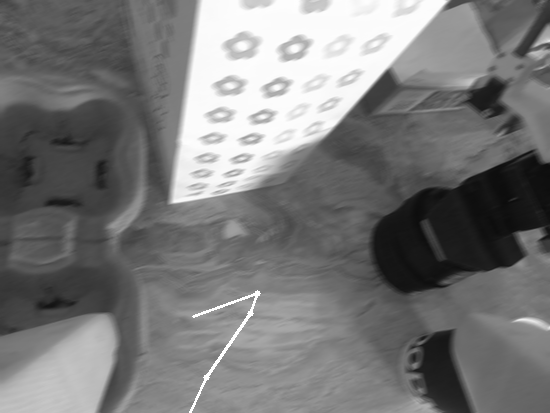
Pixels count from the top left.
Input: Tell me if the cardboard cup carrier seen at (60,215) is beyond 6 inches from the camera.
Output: Yes.
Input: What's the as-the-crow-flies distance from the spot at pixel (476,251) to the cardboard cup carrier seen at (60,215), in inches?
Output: 10.4 inches.
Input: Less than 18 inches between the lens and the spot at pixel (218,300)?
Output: Yes.
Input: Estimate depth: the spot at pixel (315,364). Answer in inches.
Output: 11.4 inches.
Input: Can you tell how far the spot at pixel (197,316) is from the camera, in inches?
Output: 10.6 inches.
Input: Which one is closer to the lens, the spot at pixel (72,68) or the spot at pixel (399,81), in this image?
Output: The spot at pixel (72,68).
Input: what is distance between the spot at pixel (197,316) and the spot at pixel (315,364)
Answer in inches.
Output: 4.3 inches.
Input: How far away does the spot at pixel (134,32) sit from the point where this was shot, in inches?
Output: 10.0 inches.
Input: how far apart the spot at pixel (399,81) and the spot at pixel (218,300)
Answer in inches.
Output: 11.5 inches.
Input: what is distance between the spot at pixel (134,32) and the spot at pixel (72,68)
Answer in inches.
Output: 3.4 inches.
